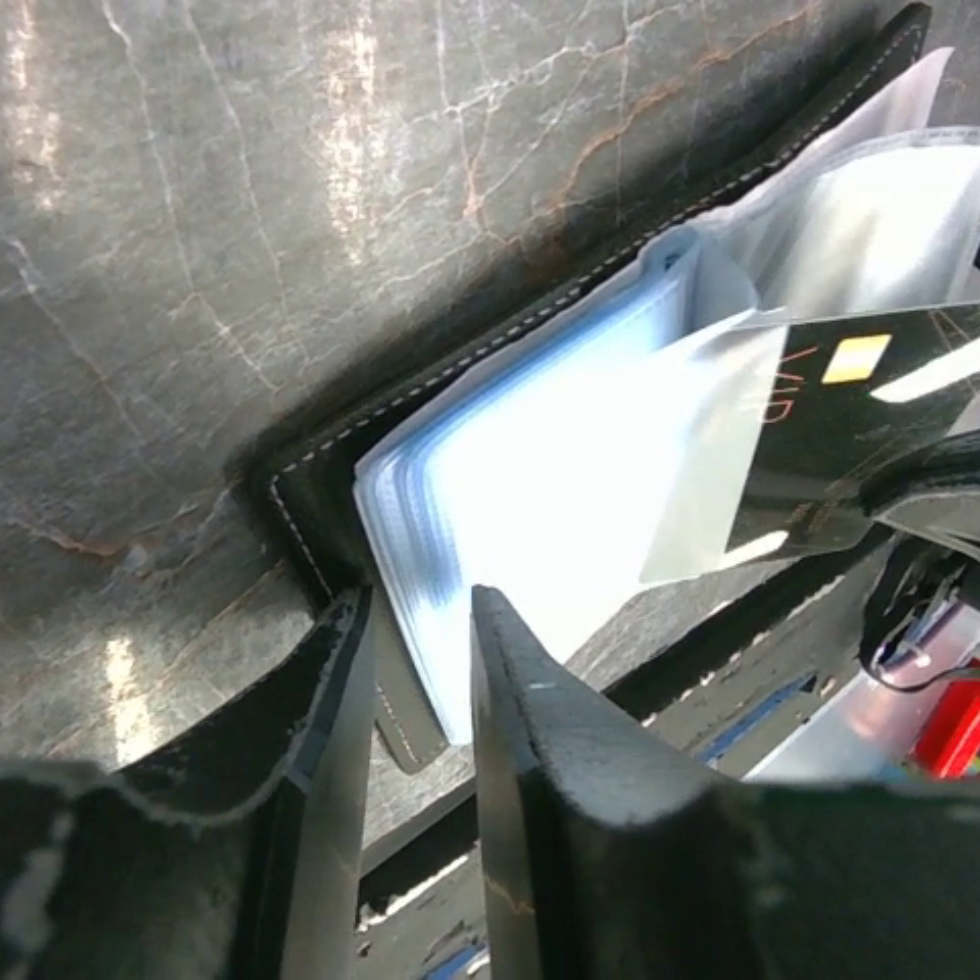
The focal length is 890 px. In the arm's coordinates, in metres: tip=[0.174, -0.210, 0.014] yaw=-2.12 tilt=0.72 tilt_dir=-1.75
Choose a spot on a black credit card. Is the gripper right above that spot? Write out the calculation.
Black credit card: at (858, 388)
Going straight down, the gripper lands at: (418, 602)
Error right in the picture ≈ 0.080 m
Error up in the picture ≈ 0.025 m
Picture right, in the arm's axes = (cos(yaw), sin(yaw)) = (cos(-2.12), sin(-2.12)) = (-0.522, -0.853)
Picture up, in the arm's axes = (-sin(yaw), cos(yaw)) = (0.853, -0.522)
Move = error right × picture right + error up × picture up = 0.080 × (-0.522, -0.853) + 0.025 × (0.853, -0.522) = (-0.020, -0.081) m
Target = tip + move = (0.174, -0.210) + (-0.020, -0.081) = (0.154, -0.291) m
Length of the move = √((-0.020)² + (-0.081)²) = 0.083 m
Lined up (within 0.02 m)? 0.083 ≥ 0.02, so no
